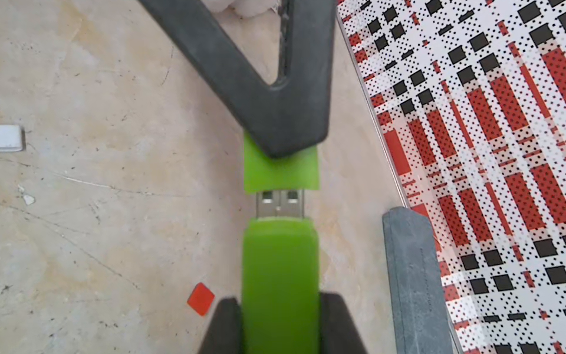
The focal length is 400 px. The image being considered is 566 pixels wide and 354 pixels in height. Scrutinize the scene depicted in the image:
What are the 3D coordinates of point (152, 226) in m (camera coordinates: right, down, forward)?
(-0.106, 0.035, 0.332)

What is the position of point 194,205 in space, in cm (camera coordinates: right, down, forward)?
(-7.9, 2.1, 36.2)

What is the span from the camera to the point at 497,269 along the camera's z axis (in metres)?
0.565

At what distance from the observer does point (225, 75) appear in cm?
8.0

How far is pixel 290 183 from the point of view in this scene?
3.70 inches

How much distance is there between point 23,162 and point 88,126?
0.053 m

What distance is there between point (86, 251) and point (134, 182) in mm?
62

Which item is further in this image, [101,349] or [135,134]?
[135,134]

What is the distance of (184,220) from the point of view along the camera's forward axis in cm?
35.1

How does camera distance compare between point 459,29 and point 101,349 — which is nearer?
point 101,349

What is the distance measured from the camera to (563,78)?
469 mm

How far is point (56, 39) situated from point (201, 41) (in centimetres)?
30.8

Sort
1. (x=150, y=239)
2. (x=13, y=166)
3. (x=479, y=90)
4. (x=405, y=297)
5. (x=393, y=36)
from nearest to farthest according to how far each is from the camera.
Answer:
(x=13, y=166) → (x=150, y=239) → (x=405, y=297) → (x=479, y=90) → (x=393, y=36)

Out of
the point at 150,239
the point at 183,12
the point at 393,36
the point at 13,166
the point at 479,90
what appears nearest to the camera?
the point at 183,12

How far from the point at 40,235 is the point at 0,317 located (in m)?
0.049

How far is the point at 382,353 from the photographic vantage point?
0.466 meters

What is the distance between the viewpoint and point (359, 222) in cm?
50.8

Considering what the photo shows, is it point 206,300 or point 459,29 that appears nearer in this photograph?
point 206,300

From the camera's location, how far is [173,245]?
339 mm

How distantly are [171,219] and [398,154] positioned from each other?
418mm

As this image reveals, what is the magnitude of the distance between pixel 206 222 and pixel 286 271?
282 millimetres

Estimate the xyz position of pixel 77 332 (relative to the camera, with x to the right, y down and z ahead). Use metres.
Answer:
(-0.136, 0.093, 0.280)

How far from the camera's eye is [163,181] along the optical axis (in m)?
0.349
